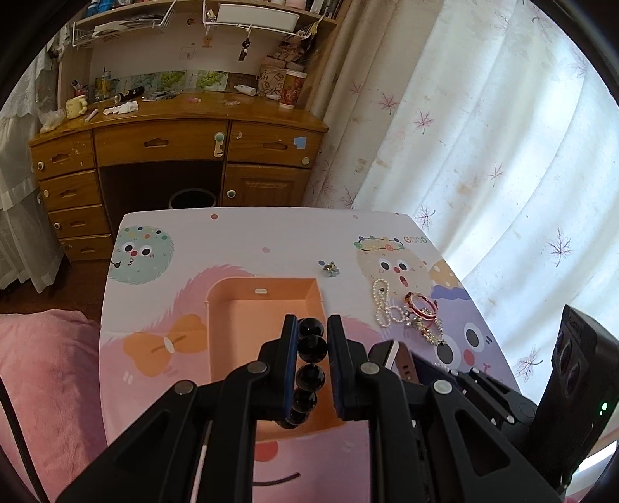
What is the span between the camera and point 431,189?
540 millimetres

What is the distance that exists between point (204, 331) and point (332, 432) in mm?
187

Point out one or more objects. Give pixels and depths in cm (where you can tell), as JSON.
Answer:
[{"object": "pink blanket", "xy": [46, 372]}, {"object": "open orange box", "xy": [248, 306], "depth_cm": 28.8}, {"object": "black bead bracelet", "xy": [310, 362]}, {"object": "wooden desk", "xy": [174, 143], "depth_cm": 63.3}, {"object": "red bangle", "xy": [420, 304]}, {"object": "pearl necklace", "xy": [383, 306]}]

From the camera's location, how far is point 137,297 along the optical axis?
0.24 metres

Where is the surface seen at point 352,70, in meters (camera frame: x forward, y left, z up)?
(0.655, -0.151, 0.641)

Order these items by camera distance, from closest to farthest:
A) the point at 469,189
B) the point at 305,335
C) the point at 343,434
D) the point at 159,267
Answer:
the point at 305,335, the point at 343,434, the point at 159,267, the point at 469,189

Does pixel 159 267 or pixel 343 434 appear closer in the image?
pixel 343 434

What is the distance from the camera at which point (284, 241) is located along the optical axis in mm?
397

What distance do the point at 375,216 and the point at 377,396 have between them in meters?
0.53

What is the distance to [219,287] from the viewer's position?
252 millimetres

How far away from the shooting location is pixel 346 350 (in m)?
0.09

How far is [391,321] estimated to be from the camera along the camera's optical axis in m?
0.34

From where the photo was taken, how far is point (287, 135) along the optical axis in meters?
0.76

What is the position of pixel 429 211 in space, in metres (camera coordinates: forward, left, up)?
(0.552, -0.306, 0.106)

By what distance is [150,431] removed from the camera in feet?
0.14

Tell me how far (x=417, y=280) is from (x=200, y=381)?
40.4 cm

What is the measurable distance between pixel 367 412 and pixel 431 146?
0.64m

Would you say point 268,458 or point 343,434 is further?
point 343,434
